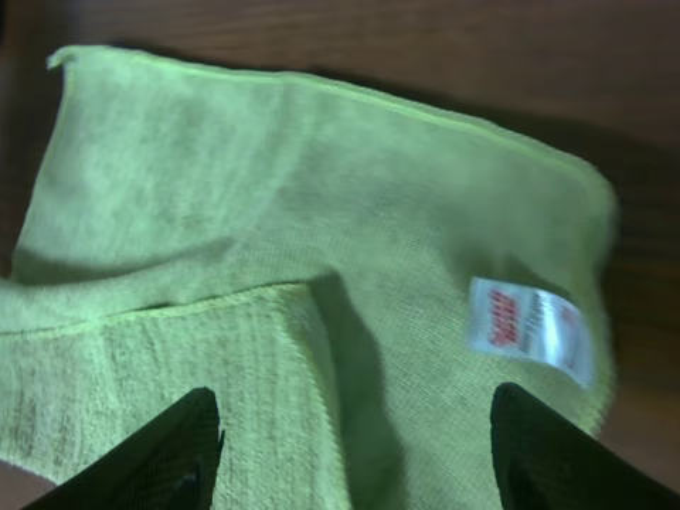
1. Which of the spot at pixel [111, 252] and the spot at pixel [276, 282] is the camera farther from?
spot at pixel [111, 252]
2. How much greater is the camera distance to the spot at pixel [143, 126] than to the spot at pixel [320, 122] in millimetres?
47
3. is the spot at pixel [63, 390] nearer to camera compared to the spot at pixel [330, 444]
no
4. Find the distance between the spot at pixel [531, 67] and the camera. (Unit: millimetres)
146
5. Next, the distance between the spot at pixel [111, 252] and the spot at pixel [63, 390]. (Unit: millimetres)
69
